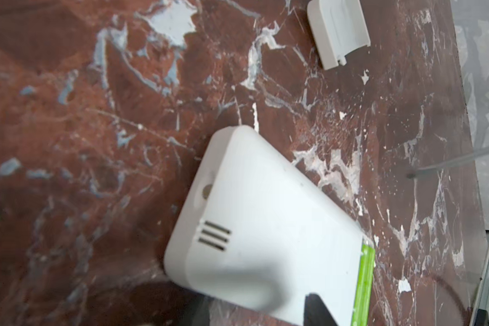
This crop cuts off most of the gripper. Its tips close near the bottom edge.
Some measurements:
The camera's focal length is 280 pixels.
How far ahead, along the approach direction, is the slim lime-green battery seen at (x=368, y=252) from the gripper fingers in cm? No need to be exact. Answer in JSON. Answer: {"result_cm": 5}
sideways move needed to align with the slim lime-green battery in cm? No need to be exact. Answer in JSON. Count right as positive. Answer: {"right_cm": 6}
